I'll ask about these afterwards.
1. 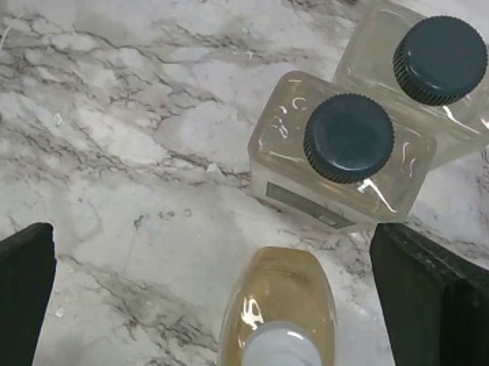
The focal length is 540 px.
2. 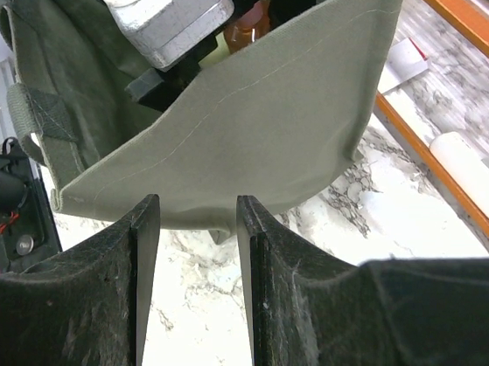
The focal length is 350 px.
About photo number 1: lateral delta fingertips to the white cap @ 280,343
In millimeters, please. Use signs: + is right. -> +22
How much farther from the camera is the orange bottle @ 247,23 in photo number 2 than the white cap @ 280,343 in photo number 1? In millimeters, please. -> 122
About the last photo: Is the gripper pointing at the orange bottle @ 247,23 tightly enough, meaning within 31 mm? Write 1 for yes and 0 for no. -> 0
